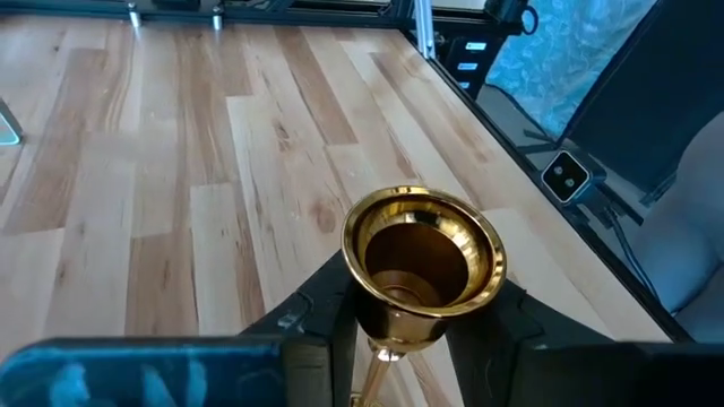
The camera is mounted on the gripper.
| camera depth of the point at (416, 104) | 498mm |
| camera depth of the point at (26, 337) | 222mm |
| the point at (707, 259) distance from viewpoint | 621mm |
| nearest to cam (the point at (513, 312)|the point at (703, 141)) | the point at (513, 312) |
